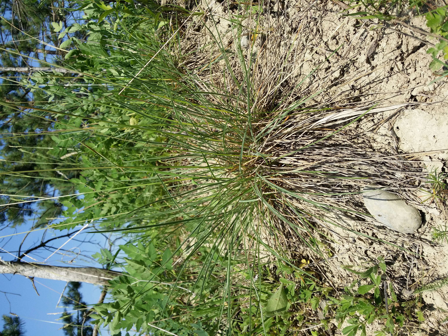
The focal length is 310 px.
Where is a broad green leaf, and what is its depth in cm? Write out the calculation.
Position in the image: (277, 303)
Opposite edges: (271, 316), (282, 285)
Apparent span = √((282 - 271)² + (316 - 285)²) = 33 px
True span ≈ 5.5 cm
Depth = focal length · true span / apparent span = 310 · 5.5 / 33 = 51.7 cm
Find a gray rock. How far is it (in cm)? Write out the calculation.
Position in the image: (391, 210)
Opposite edges: (362, 191), (418, 228)
Apparent span = √((418 - 362)² + (228 - 191)²) = 67 px
True span ≈ 9.6 cm
Depth = focal length · true span / apparent span = 310 · 9.6 / 67 = 44.4 cm
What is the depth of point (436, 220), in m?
0.44
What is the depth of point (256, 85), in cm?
53.5
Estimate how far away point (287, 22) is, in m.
0.51
